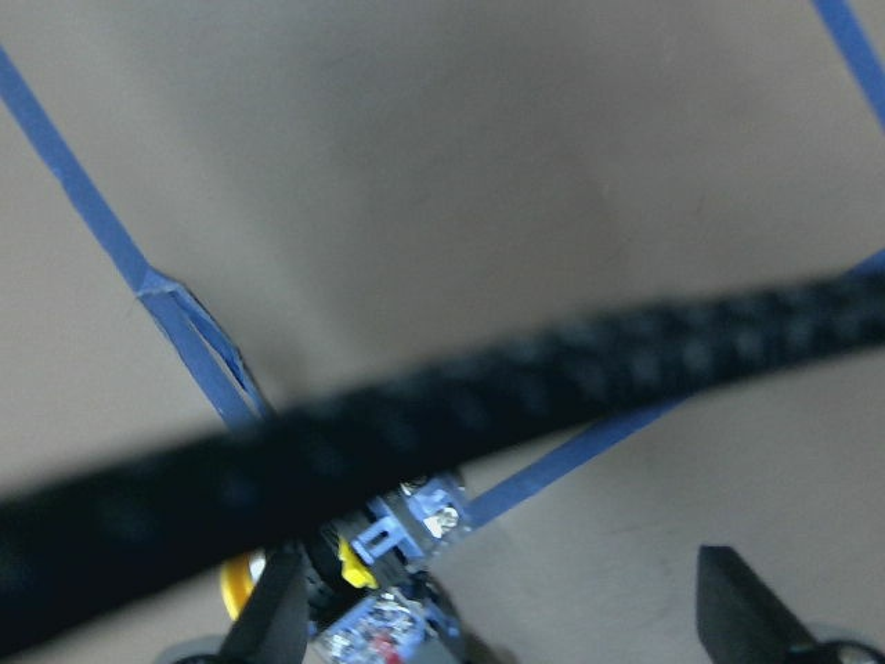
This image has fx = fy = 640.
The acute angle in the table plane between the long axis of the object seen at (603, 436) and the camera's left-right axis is 33°.
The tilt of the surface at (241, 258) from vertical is 90°.
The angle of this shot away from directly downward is 7°.
